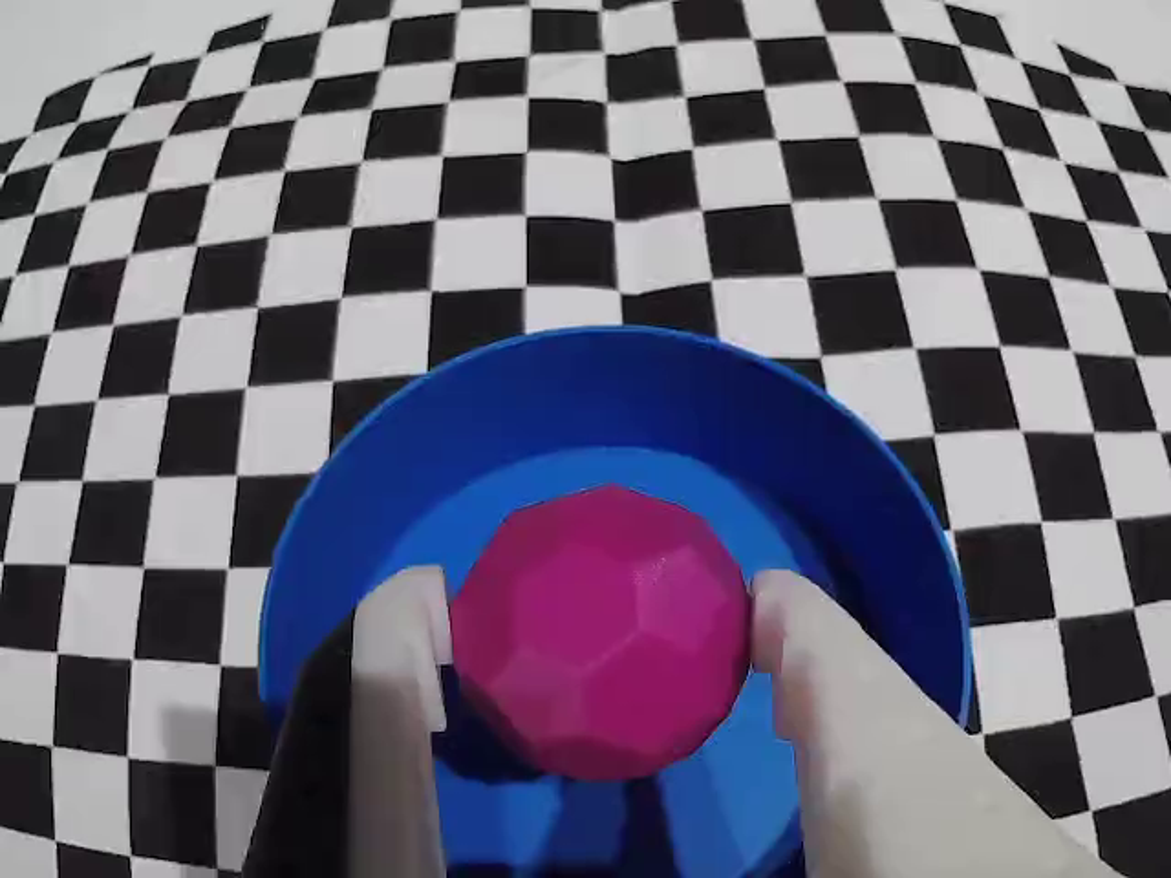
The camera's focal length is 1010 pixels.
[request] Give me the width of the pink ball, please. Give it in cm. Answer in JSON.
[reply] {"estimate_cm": 3.8}
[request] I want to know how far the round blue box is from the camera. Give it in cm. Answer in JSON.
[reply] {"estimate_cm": 16.9}
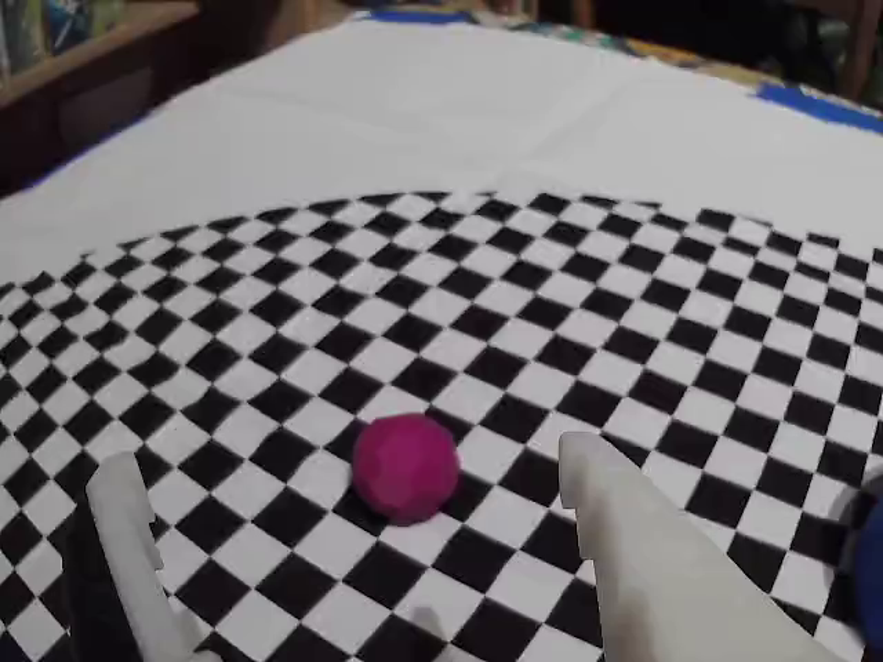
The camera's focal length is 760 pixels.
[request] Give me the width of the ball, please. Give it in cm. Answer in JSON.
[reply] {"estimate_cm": 3.4}
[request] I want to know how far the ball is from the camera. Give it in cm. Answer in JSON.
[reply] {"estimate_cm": 22.0}
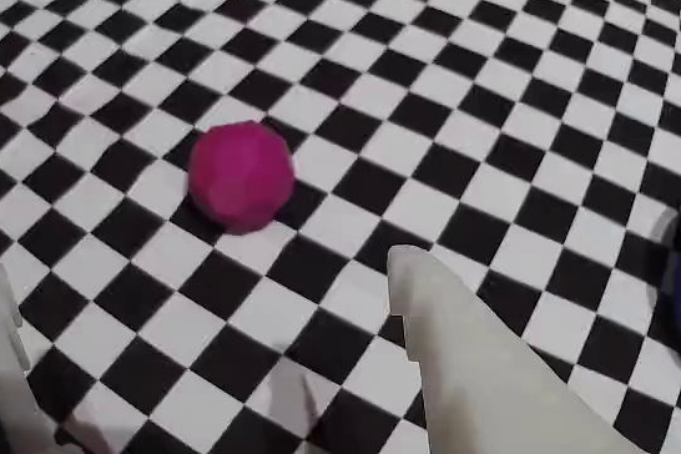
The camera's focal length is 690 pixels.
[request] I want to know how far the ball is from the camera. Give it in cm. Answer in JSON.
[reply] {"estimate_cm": 20.3}
